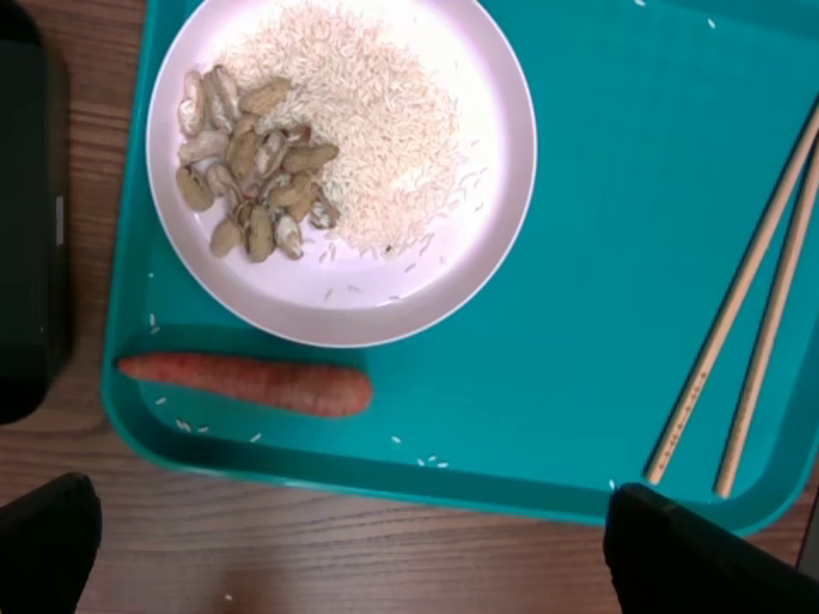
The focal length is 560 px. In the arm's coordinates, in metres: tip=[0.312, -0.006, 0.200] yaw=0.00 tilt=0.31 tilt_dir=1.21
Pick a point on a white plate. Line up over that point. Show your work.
White plate: at (350, 301)
Going straight down, the gripper lands at: (311, 310)
Gap right in the image: about 0.020 m
Gap up in the image: about 0.005 m
Image right, in the arm's axes = (cos(yaw), sin(yaw)) = (cos(0.00), sin(0.00)) = (1.000, 0.000)
Image up, in the arm's axes = (-sin(yaw), cos(yaw)) = (0.000, 1.000)
Move = gap right * image right + gap up * image up = 0.020 * (1.000, 0.000) + 0.005 * (0.000, 1.000) = (0.020, 0.005) m
New position = tip + move = (0.312, -0.006) + (0.020, 0.005) = (0.332, -0.001) m
Length of the move = sqrt(0.020^2 + 0.005^2) = 0.021 m
Already lined up (within 0.02 m)? 0.021 >= 0.02, so no
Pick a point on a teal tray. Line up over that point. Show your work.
Teal tray: at (526, 393)
Going straight down, the gripper lands at: (311, 310)
Gap right in the image: about 0.123 m
Gap up in the image: about -0.050 m
Image right, in the arm's axes = (cos(yaw), sin(yaw)) = (cos(0.00), sin(0.00)) = (1.000, 0.000)
Image up, in the arm's axes = (-sin(yaw), cos(yaw)) = (0.000, 1.000)
Move = gap right * image right + gap up * image up = 0.123 * (1.000, 0.000) + (-0.050) * (0.000, 1.000) = (0.123, -0.050) m
New position = tip + move = (0.312, -0.006) + (0.123, -0.050) = (0.435, -0.056) m
Length of the move = sqrt(0.123^2 + (-0.050)^2) = 0.133 m
Already lined up (within 0.02 m)? 0.133 >= 0.02, so no
